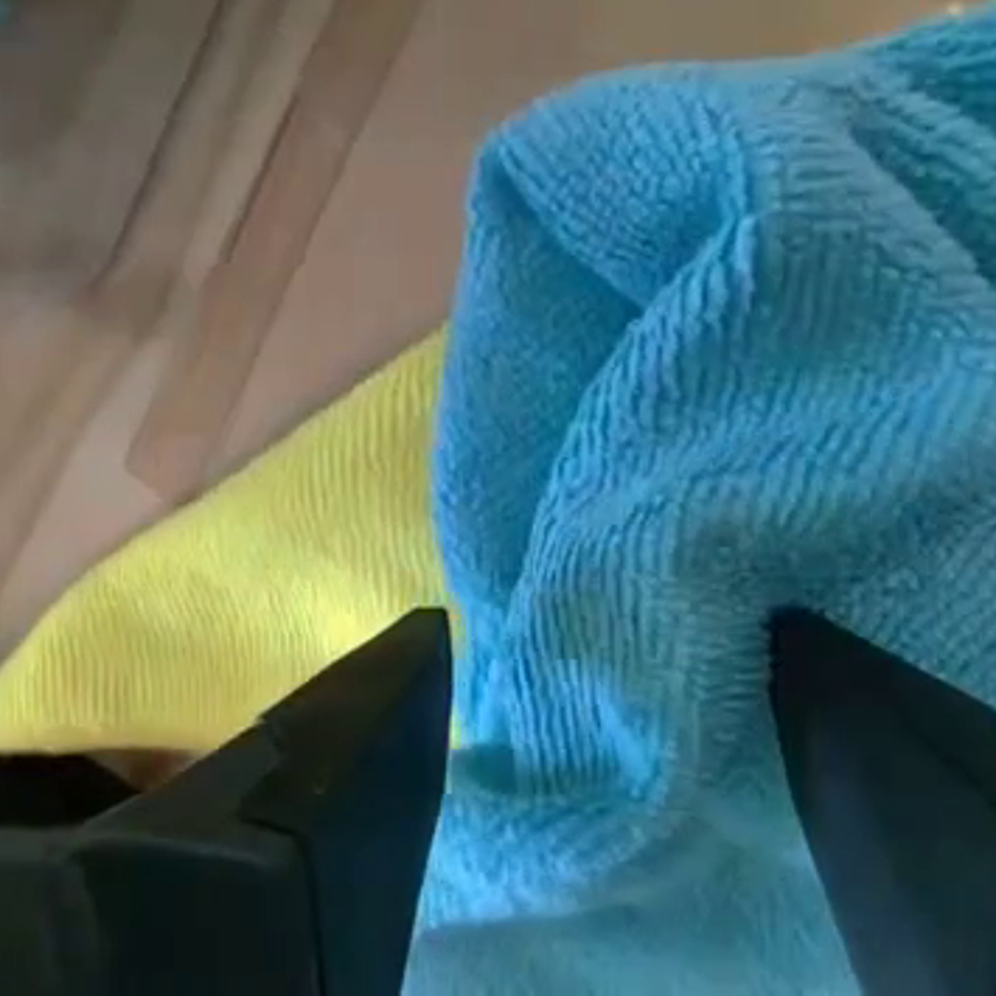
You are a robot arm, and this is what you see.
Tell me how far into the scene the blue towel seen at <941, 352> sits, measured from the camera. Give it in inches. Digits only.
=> 4
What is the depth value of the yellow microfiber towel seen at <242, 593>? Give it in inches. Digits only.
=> 7
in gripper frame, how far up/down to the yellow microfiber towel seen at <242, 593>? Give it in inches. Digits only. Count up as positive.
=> -1
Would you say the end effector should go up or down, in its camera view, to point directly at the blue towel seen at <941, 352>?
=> up
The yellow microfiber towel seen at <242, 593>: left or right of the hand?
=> left
